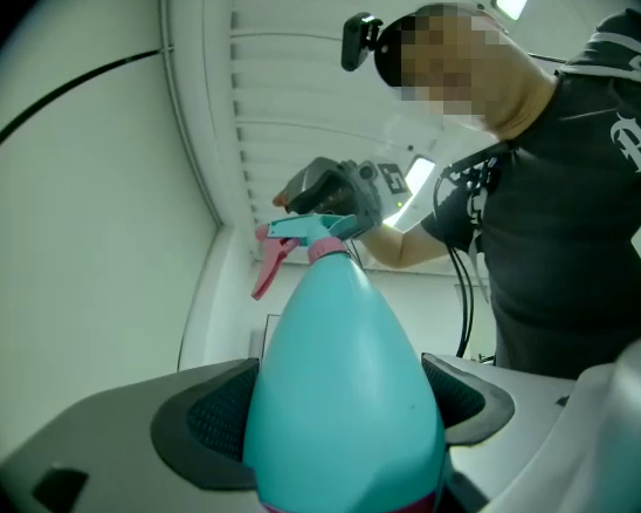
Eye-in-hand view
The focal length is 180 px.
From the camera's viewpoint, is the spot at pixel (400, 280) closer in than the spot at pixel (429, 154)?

no

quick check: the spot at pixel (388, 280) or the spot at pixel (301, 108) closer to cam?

spot at pixel (301, 108)

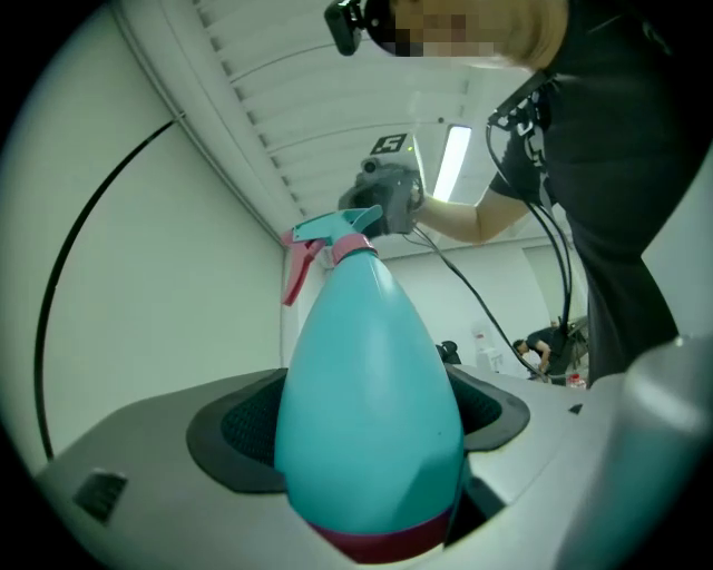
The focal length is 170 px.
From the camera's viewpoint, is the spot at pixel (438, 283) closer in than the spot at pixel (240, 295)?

no

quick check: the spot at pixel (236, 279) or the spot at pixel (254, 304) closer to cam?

spot at pixel (236, 279)

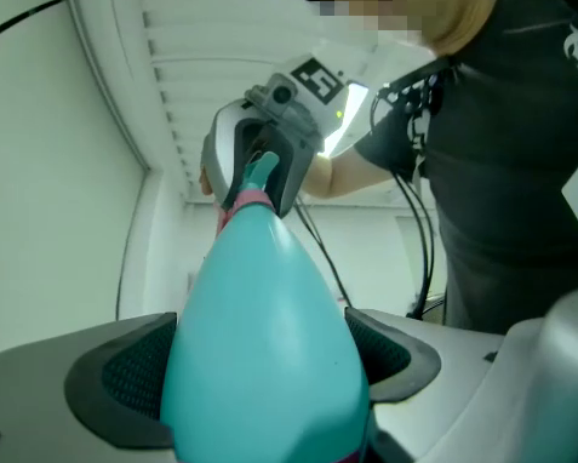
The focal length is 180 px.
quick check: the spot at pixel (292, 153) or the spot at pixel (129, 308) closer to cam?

spot at pixel (292, 153)

